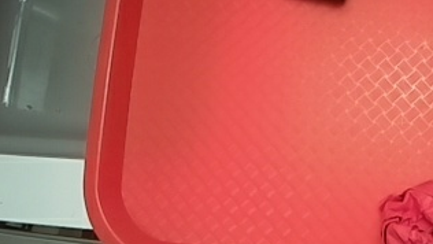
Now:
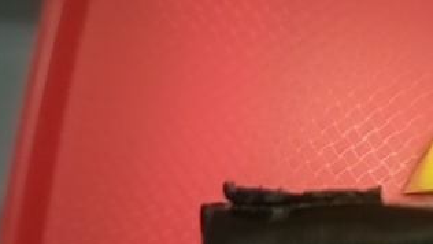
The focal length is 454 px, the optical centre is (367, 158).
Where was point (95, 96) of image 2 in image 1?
[166, 3]
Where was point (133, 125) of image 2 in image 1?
[201, 23]
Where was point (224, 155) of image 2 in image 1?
[280, 40]
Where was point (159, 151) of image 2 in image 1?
[225, 42]
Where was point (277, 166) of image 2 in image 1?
[326, 45]
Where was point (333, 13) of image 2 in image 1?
out of view
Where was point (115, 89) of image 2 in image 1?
out of view
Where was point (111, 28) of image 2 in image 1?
out of view
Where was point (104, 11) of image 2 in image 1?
out of view
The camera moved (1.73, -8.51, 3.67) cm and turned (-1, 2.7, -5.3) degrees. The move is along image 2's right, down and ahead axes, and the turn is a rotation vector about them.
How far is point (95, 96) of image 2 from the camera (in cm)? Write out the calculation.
In image 1: (166, 3)
Lens distortion: too large to triangulate
Estimated depth ≈ 25.0 cm
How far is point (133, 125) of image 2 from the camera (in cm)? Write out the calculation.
In image 1: (201, 23)
Lens distortion: too large to triangulate
Estimated depth ≈ 25.0 cm
